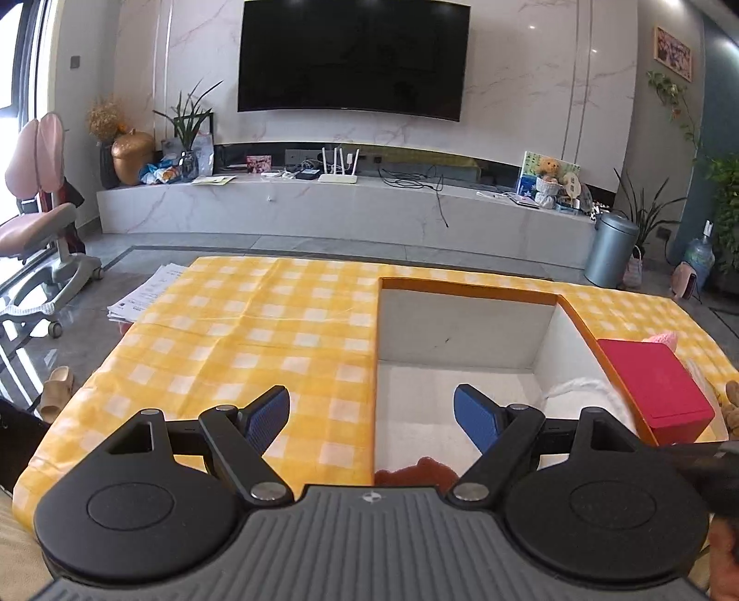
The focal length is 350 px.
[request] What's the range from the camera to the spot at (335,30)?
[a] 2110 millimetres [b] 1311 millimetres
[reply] b
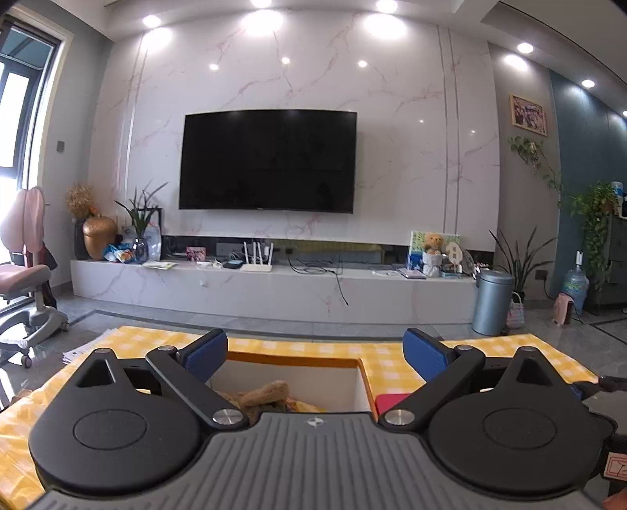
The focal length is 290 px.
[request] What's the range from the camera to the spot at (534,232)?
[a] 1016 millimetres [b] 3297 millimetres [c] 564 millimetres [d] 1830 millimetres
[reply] d
